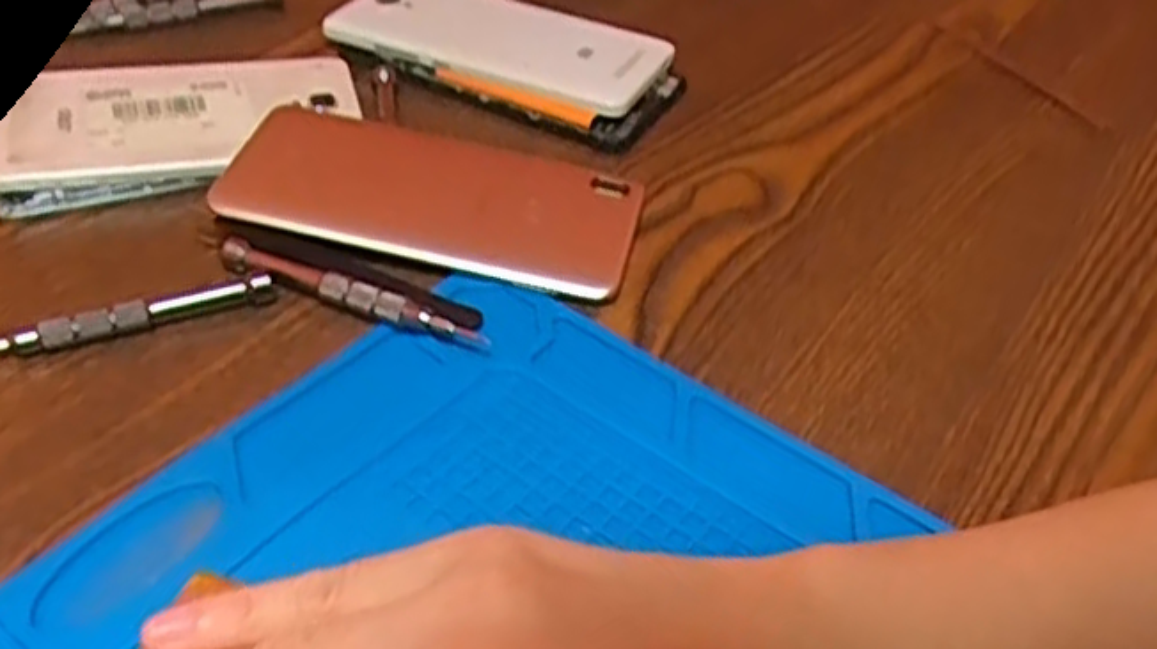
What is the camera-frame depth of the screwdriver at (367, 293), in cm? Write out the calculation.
Edges: (218, 249), (489, 341)
Physical span across the view ≈ 9.8 cm
Span in pixels = √((489 − 218)² + (341 − 249)²) = 286 px
Focal length ≈ 1100 px
Depth = focal length × physical span / span in pixels = 1100 × 9.8 / 286 = 37.7 cm
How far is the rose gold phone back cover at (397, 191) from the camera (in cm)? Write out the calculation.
Edges: (236, 155), (632, 248)
Physical span across the view ≈ 15.5 cm
Span in pixels = √((632 − 236)² + (248 − 155)²) = 407 px
Depth = focal length × physical span / span in pixels = 1100 × 15.5 / 407 = 41.9 cm
